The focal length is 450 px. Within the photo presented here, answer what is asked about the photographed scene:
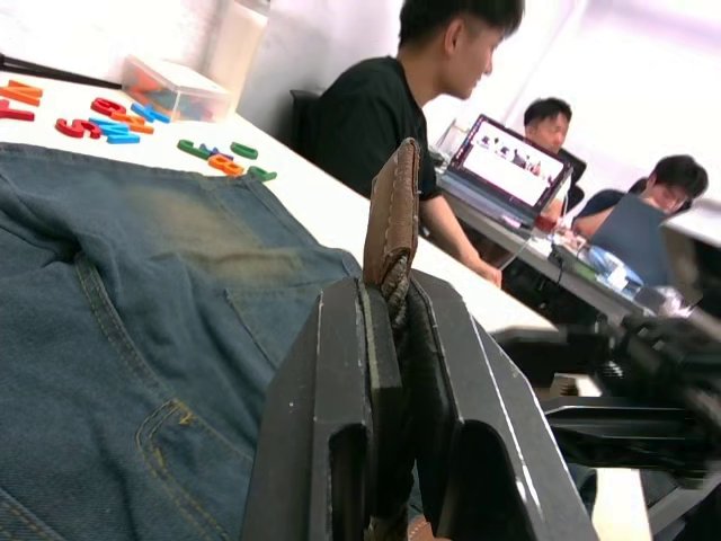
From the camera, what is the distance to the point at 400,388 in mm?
63

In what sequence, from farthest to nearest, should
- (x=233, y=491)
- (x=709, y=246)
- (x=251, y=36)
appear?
(x=251, y=36) → (x=233, y=491) → (x=709, y=246)

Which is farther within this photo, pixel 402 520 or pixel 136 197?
pixel 136 197

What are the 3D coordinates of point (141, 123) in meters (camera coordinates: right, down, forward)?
(-0.279, -0.186, 0.564)

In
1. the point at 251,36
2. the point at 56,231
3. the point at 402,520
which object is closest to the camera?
the point at 402,520

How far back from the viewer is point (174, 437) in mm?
215

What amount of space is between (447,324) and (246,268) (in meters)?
0.32

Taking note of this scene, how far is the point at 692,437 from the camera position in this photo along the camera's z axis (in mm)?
154

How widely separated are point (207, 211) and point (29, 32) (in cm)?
33.4

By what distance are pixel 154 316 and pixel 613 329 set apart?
252mm

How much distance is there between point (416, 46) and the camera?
96.7 cm

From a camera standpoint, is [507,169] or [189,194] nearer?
[189,194]

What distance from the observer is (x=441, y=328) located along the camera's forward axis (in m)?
0.07

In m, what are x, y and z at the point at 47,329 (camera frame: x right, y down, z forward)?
(-0.164, 0.032, 0.231)

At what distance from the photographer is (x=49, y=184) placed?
1.144 feet

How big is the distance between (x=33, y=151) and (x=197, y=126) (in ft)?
1.03

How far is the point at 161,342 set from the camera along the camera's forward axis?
10.29 inches

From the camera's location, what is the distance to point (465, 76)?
1.00 m

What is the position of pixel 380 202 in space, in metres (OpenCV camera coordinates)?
(0.004, -0.014, 0.091)

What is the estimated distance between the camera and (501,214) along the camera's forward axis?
4.855 ft

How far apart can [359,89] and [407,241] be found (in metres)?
0.84

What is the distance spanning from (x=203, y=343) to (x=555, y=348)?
8.05 inches

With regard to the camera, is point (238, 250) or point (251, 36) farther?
point (251, 36)
